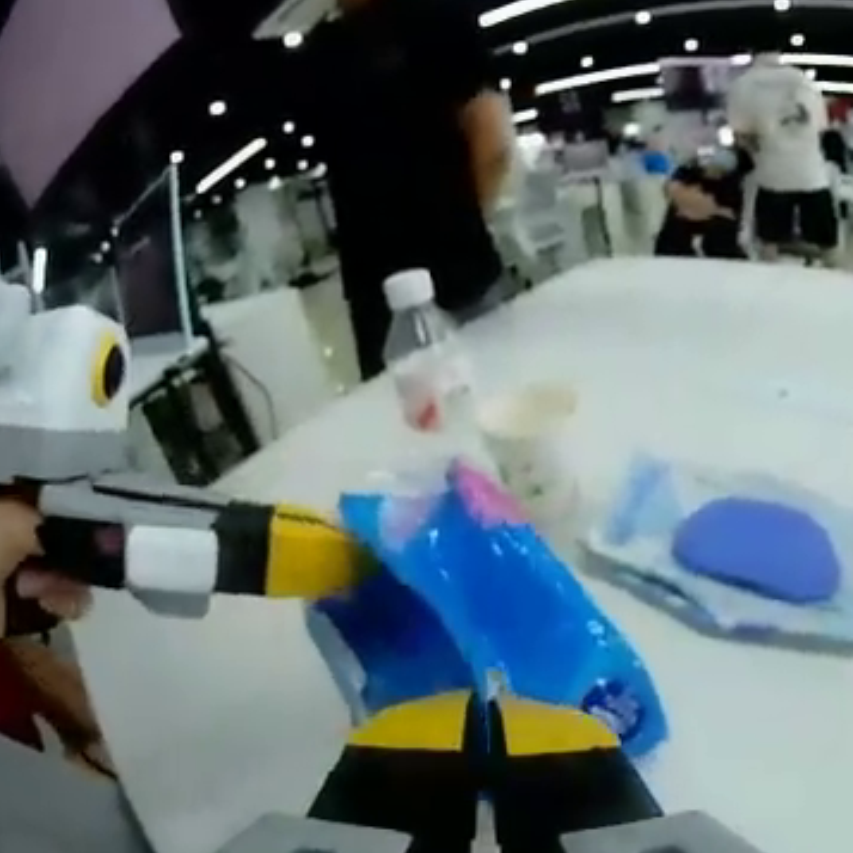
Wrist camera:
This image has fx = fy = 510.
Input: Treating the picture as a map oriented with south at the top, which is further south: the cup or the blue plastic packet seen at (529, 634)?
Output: the cup
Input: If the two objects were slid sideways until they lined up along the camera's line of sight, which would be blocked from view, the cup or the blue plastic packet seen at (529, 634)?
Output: the cup
